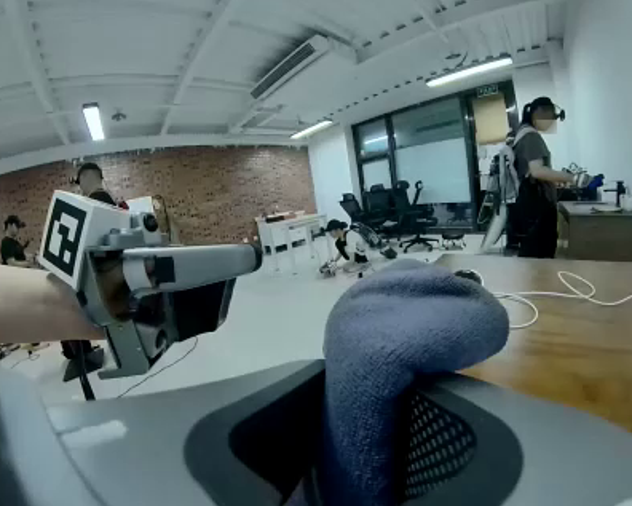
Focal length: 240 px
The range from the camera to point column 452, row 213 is 4.05 metres.
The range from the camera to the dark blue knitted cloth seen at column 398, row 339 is 0.08 metres.
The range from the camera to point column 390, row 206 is 4.60 metres.
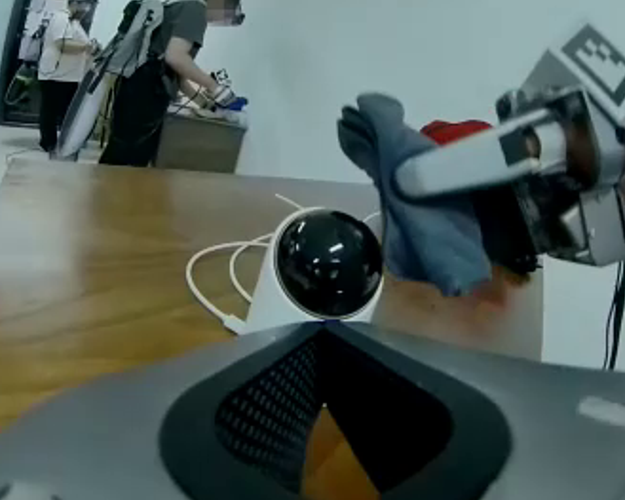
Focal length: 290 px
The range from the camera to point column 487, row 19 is 0.64 metres.
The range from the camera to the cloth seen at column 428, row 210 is 0.16 metres.
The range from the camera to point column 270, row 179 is 0.62 metres.
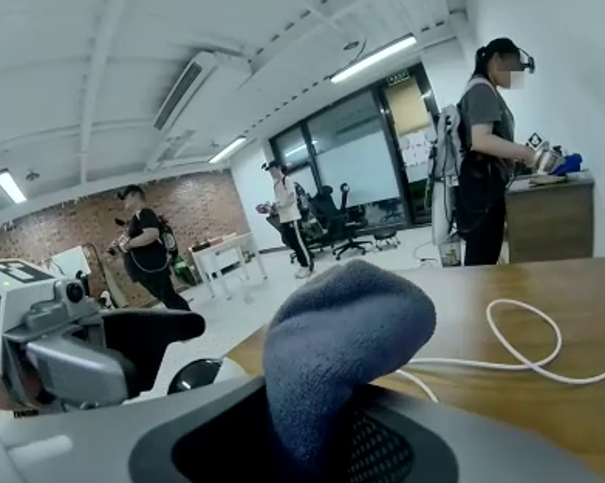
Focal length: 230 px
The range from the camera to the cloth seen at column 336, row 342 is 0.08 metres.
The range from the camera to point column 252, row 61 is 2.61 metres.
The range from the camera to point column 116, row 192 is 3.92 metres.
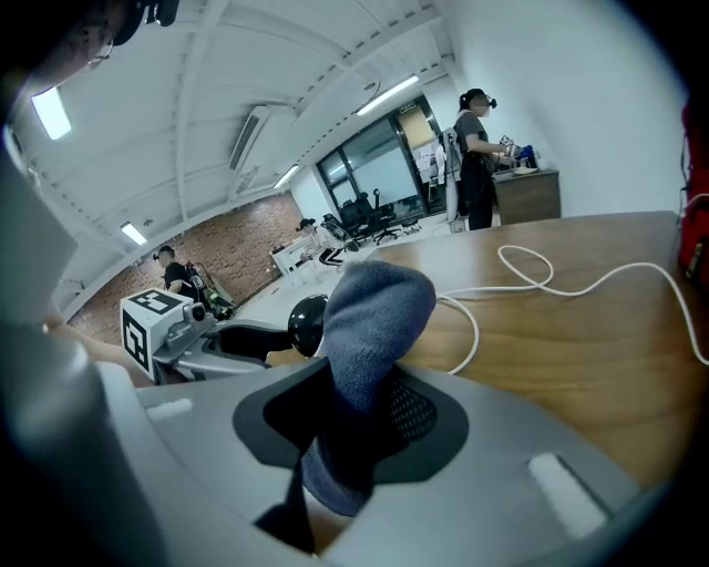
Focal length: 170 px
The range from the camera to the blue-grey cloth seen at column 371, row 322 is 0.09 metres.
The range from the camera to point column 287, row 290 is 3.39 metres.
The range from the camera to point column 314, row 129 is 2.88 metres.
